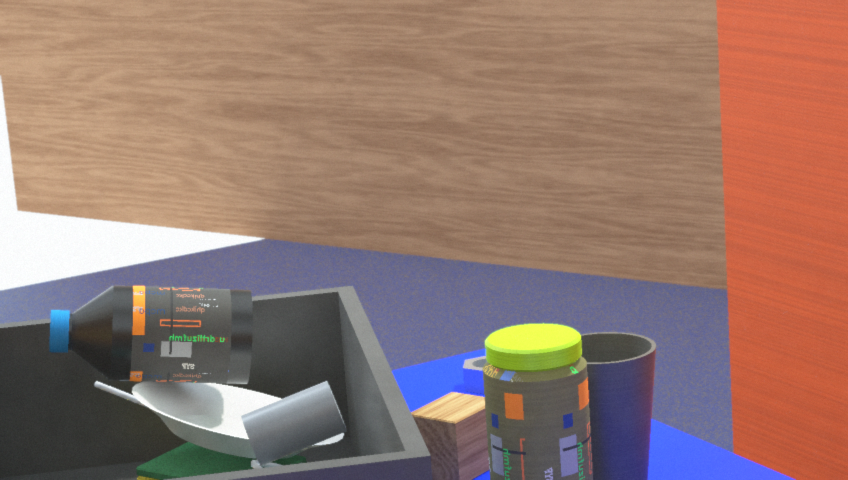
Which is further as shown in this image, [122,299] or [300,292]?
[300,292]

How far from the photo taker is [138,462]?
4.998 feet

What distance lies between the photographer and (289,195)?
20.230 ft

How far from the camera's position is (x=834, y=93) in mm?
1711

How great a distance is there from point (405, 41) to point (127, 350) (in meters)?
4.414

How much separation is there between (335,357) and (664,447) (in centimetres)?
25.9

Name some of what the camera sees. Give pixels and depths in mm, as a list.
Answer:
- block [455,436]: 1421 mm
- jar [537,404]: 1285 mm

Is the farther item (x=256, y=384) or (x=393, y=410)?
(x=256, y=384)

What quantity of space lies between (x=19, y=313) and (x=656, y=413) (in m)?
2.060

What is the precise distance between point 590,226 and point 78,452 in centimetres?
407.3

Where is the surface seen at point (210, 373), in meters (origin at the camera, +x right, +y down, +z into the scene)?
(-0.151, 0.095, 1.413)

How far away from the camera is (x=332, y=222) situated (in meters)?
6.086

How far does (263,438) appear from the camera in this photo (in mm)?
1293

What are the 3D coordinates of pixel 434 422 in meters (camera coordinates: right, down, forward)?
(0.008, 0.131, 1.430)

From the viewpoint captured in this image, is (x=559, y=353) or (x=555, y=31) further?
(x=555, y=31)

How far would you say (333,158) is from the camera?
6023mm

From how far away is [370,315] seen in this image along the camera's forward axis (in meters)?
5.312

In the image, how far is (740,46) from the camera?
1813 millimetres
